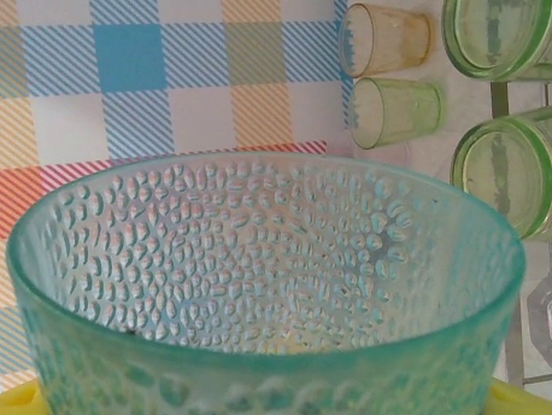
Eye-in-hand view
**how far behind the spot at <397, 238>, depth-wise, is the spot at <269, 326>?**
~0.024 m

**Please verify whether the lens is less than 0.7 m from the spot at <394, 98>. (Y/N)**
Y

**Distance of the spot at <136, 299> from the lens?**
~0.129 m

**Under 0.25 m from the camera, the spot at <186, 196>? (Y/N)**
Y

**Is the spot at <263, 199> in excess of 0.24 m from the lens? (Y/N)**
N

**How far is the spot at <464, 24> located from the spot at <397, 238>?**
~0.163 m

